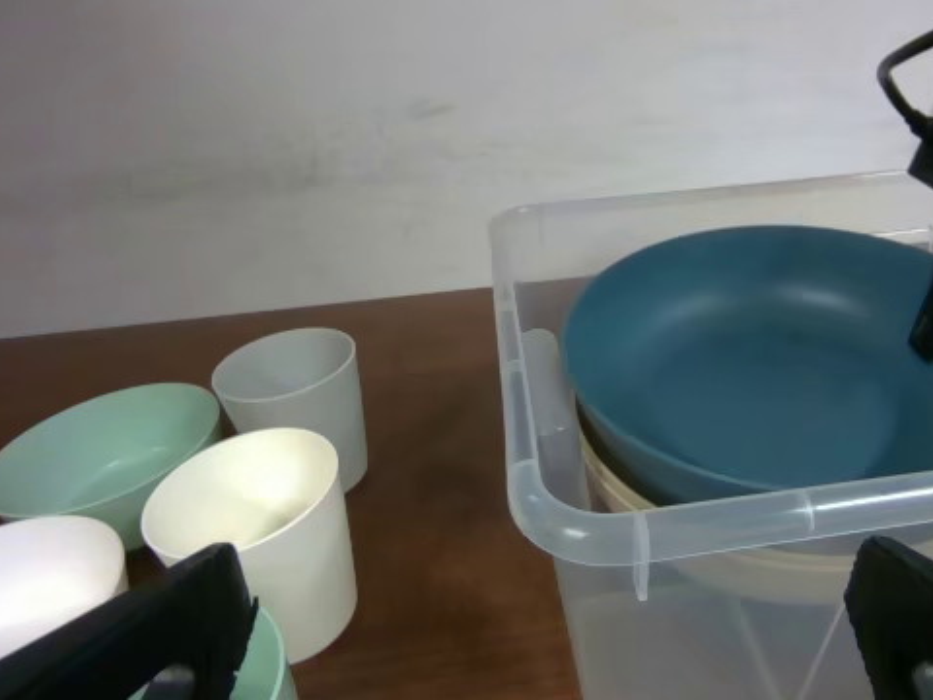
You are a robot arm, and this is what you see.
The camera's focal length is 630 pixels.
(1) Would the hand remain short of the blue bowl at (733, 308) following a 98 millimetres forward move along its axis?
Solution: Yes.
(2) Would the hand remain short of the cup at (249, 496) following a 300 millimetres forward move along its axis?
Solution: No.
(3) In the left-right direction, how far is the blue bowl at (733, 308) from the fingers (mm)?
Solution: Right by 95 millimetres.
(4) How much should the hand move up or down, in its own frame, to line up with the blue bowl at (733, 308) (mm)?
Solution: Down by 56 millimetres.
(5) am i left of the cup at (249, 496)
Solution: No.
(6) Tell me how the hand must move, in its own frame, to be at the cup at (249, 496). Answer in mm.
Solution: Left by 142 millimetres, down by 117 millimetres, forward by 162 millimetres.
